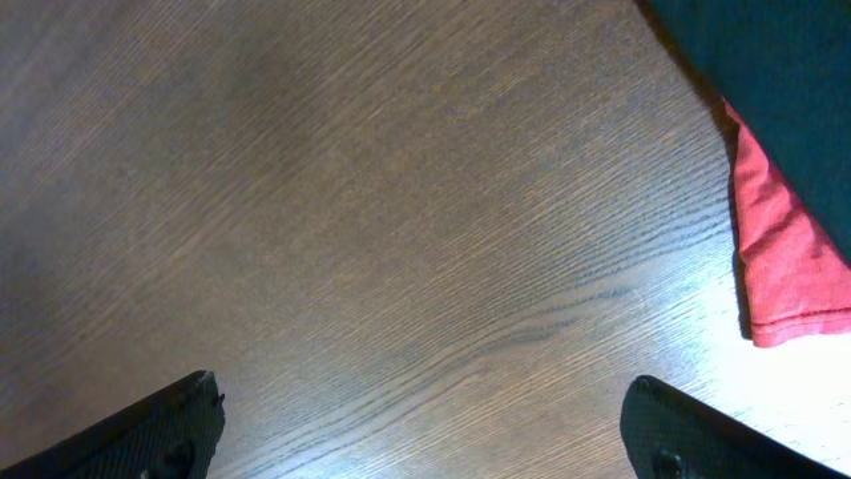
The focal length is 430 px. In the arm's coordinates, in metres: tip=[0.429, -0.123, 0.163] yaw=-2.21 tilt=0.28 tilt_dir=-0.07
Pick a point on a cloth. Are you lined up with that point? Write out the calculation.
Cloth: pixel (766, 47)
Going straight down, the gripper lands at: (466, 243)
Offset right in the picture ≈ 0.140 m
Offset up in the picture ≈ 0.103 m
Picture right, in the arm's axes = (cos(yaw), sin(yaw)) = (cos(-2.21), sin(-2.21)) = (-0.597, -0.803)
Picture up, in the arm's axes = (-sin(yaw), cos(yaw)) = (0.803, -0.597)
Move = offset right × picture right + offset up × picture up = 0.140 × (-0.597, -0.803) + 0.103 × (0.803, -0.597) = (-0.001, -0.174) m
Target = tip + move = (0.429, -0.123) + (-0.001, -0.174) = (0.428, -0.297) m
Distance to move = √((-0.001)² + (-0.174)²) = 0.174 m
Lined up (within 0.02 m)? 0.174 ≥ 0.02, so no
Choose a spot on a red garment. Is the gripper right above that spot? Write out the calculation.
Red garment: pixel (795, 268)
Going straight down, the gripper lands at: (466, 243)
Offset right in the picture ≈ 0.174 m
Offset up in the picture ≈ -0.005 m
Picture right, in the arm's axes = (cos(yaw), sin(yaw)) = (cos(-2.21), sin(-2.21)) = (-0.597, -0.803)
Picture up, in the arm's axes = (-sin(yaw), cos(yaw)) = (0.803, -0.597)
Move = offset right × picture right + offset up × picture up = 0.174 × (-0.597, -0.803) + (-0.005) × (0.803, -0.597) = (-0.108, -0.137) m
Target = tip + move = (0.429, -0.123) + (-0.108, -0.137) = (0.321, -0.260) m
Distance to move = √((-0.108)² + (-0.137)²) = 0.174 m
Lined up (within 0.02 m)? 0.174 ≥ 0.02, so no
